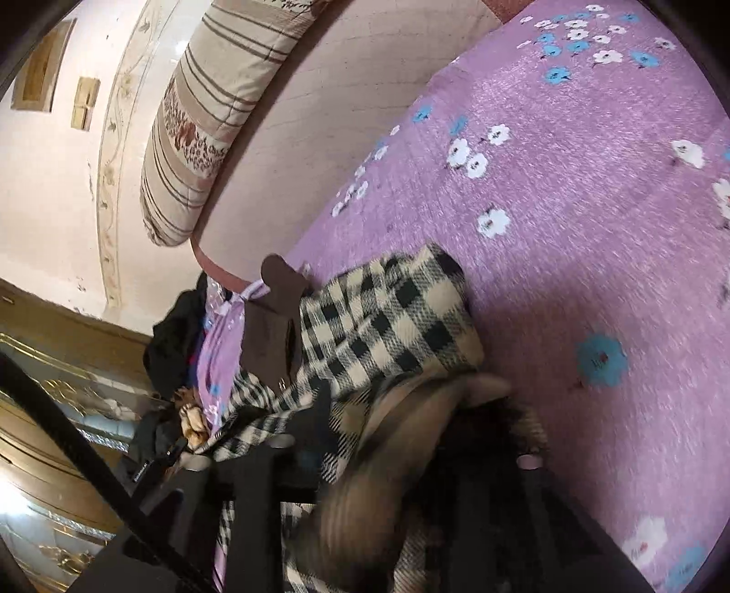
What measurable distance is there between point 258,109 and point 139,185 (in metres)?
0.600

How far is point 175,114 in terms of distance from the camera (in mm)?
302

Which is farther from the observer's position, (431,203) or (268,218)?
(268,218)

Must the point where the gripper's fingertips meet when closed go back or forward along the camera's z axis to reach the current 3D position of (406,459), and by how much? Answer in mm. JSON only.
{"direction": "back", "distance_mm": 61}

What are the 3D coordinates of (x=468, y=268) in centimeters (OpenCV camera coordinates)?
(6.1, -2.5, 15.0)

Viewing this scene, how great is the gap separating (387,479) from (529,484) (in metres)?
0.039

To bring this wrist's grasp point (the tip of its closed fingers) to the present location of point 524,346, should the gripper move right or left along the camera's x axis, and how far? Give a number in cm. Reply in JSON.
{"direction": "right", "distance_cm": 7.3}

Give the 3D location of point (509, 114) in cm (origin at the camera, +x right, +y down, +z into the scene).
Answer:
(10.4, -14.0, 14.0)

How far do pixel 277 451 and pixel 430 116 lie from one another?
294 mm

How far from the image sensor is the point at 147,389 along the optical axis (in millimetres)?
1019

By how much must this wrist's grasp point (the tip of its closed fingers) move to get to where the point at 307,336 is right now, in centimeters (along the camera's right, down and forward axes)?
(-4.8, -1.6, 11.0)

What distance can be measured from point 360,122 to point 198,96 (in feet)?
0.830

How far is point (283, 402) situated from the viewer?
0.250 m

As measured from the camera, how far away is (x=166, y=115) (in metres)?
0.322

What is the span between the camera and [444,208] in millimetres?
177

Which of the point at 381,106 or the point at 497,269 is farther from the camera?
the point at 381,106

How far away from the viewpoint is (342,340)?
0.204 m

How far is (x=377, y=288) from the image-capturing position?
18.2 centimetres

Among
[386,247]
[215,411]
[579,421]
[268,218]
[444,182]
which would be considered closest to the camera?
[579,421]

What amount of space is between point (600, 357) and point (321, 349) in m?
0.192

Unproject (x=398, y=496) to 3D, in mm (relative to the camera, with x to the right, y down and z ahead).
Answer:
(10, 48, 63)

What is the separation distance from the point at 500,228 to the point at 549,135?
72mm

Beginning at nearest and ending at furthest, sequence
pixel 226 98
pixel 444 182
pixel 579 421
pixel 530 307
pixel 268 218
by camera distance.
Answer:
pixel 579 421
pixel 530 307
pixel 444 182
pixel 226 98
pixel 268 218

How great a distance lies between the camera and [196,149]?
1.036 feet

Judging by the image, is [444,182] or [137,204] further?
[137,204]

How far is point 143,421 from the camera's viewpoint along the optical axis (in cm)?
54.4

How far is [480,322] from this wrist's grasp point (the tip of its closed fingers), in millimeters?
68
